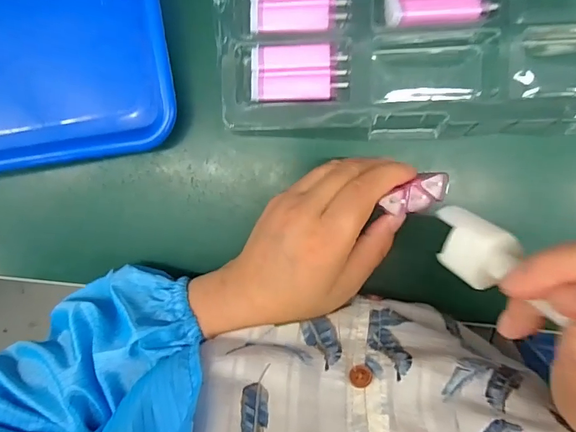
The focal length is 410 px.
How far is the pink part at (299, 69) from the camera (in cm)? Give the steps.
Endpoints: (251, 74), (347, 71)
Real span ≈ 7.1 cm
Apparent span = sqrt((347 - 251)^2 + (74 - 71)^2) = 96 px
Distance = focal length * real span / apparent span = 410 * 7.1 / 96 = 30.3 cm
